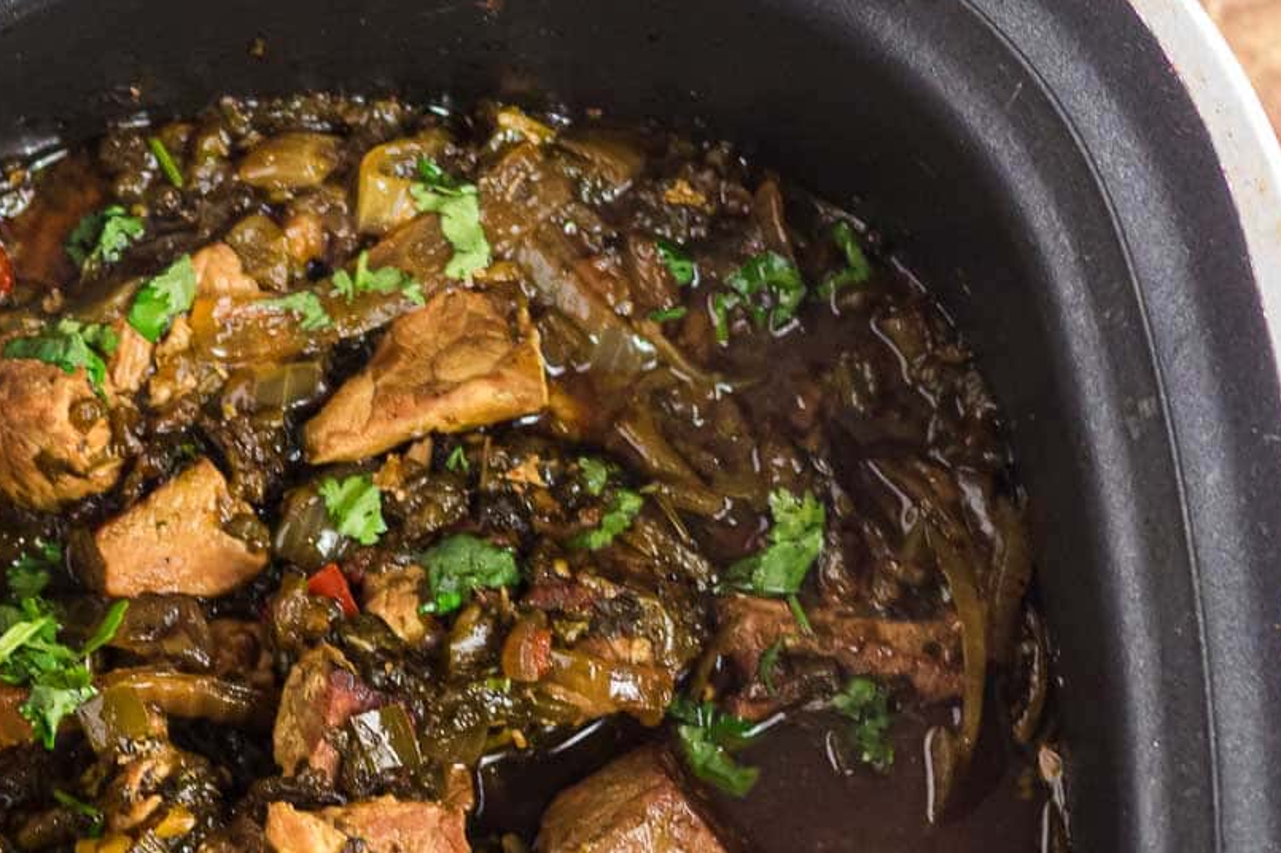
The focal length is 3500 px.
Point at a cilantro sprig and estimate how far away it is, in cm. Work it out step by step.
Pixel: (40, 650)
Opposite edges: (13, 562), (66, 721)
Apparent span = sqrt((66 - 13)^2 + (721 - 562)^2) = 168 px
Actual span: about 2.5 cm
Depth = focal length * actual span / apparent span = 3500 * 2.5 / 168 = 52.1 cm
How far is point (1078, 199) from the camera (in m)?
0.49
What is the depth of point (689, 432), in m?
0.53
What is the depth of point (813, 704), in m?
0.53
